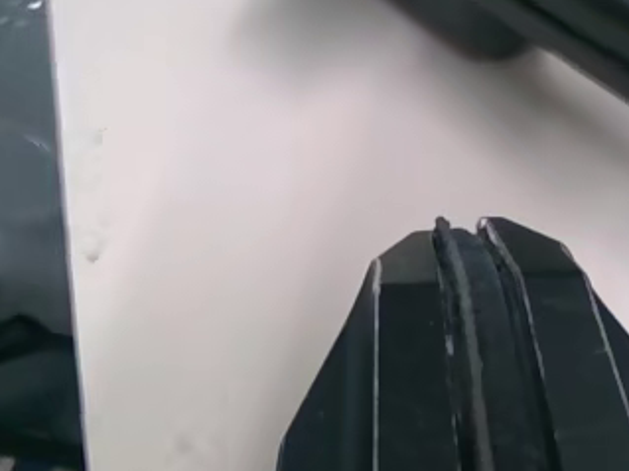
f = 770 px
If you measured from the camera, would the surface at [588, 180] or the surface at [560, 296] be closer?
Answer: The surface at [560, 296]
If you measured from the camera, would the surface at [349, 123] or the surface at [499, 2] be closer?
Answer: The surface at [499, 2]
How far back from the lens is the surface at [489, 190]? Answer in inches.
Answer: 5.1 in
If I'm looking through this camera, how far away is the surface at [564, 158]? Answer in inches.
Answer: 5.0 in
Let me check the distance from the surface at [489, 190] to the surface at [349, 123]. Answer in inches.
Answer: 1.2 in
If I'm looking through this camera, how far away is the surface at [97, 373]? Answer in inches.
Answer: 5.2 in
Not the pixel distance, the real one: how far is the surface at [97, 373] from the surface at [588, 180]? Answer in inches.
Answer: 3.4 in
